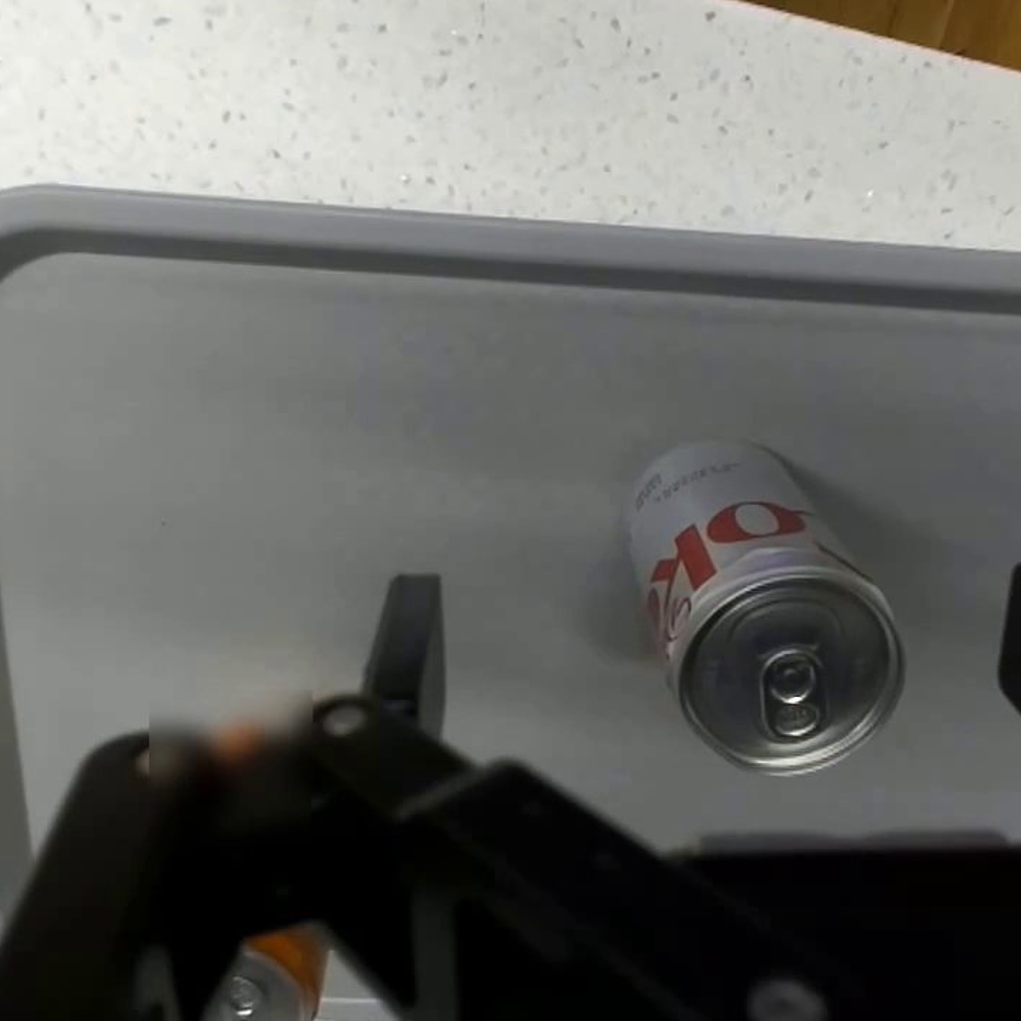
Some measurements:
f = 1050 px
(1) Give me the range from the camera to the silver cylindrical drink can. [cm]
Solution: About 24.3 centimetres.
(2) Edge to edge, how wide is the silver cylindrical drink can, in cm?
Solution: About 5.1 centimetres.
(3) How far is the grey tray from where the picture was taken, in cm?
Solution: About 32.9 centimetres.
